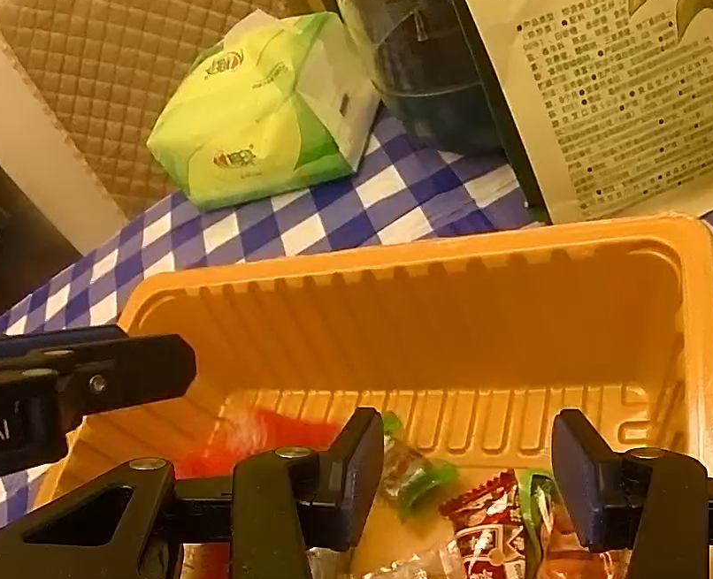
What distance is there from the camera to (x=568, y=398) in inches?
9.77

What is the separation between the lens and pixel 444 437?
0.267 metres

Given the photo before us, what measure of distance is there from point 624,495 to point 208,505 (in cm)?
6.0

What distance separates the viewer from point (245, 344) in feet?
1.039

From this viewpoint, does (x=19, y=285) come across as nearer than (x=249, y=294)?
No

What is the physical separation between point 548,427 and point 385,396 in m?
0.077

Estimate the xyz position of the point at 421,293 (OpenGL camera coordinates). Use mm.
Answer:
(25, -2, -251)

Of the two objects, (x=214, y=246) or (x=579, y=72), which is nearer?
(x=579, y=72)

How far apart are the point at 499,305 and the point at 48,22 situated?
92.0cm

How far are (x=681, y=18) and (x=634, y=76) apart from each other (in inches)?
1.35

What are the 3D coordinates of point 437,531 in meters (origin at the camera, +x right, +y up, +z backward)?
(0.029, -0.092, -0.239)

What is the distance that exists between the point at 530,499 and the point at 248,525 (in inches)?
6.29

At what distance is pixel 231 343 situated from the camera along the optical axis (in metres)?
0.319

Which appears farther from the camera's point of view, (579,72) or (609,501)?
(579,72)

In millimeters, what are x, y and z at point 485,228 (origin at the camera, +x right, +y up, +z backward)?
(65, 31, -330)

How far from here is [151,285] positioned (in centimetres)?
32.6

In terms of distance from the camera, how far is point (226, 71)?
40.5cm

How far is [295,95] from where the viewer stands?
0.371 m

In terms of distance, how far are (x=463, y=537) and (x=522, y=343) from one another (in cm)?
7.7

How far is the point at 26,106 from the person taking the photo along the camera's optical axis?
45.97 inches

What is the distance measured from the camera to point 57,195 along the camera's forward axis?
1.324 metres

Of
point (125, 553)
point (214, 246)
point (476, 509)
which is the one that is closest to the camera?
point (125, 553)

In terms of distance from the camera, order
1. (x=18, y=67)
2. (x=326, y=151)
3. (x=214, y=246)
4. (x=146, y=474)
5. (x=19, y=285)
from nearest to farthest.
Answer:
(x=146, y=474) → (x=326, y=151) → (x=214, y=246) → (x=18, y=67) → (x=19, y=285)
